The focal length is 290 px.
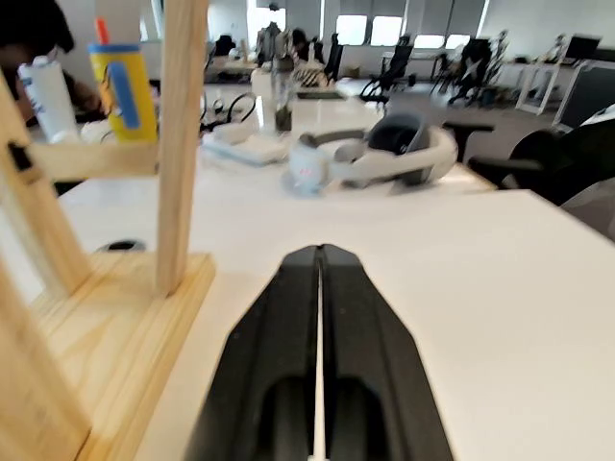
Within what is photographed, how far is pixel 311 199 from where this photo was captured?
49.4 cm

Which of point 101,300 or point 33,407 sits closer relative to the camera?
point 33,407

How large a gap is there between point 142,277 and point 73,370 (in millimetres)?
100

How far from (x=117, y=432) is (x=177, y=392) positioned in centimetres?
4.7

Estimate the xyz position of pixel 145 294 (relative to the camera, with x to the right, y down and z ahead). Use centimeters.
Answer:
(-15.1, 4.6, 26.3)

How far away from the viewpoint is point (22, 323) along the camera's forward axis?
0.414ft

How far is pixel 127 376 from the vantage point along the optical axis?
0.196 metres

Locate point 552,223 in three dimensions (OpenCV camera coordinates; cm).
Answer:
(35.2, -3.0, 43.0)

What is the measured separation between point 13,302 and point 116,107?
21.00 inches

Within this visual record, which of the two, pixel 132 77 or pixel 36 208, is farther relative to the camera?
pixel 132 77

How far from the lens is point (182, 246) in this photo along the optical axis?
252 millimetres

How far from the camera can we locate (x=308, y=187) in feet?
1.690

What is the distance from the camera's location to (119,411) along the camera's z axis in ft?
0.583

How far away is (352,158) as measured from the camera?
57.8 centimetres

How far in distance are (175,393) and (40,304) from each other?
15.1cm

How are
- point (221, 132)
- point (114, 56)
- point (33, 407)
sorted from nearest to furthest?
point (33, 407) → point (114, 56) → point (221, 132)

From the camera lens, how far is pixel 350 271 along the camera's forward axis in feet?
0.259

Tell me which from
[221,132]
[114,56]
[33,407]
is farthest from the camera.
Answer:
[221,132]

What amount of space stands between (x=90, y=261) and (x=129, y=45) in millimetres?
421

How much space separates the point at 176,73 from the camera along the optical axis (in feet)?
0.565

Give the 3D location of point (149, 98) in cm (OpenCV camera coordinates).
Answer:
(-30.8, -27.3, 55.1)

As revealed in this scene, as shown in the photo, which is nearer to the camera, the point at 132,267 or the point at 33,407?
the point at 33,407

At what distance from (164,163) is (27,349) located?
12.8cm
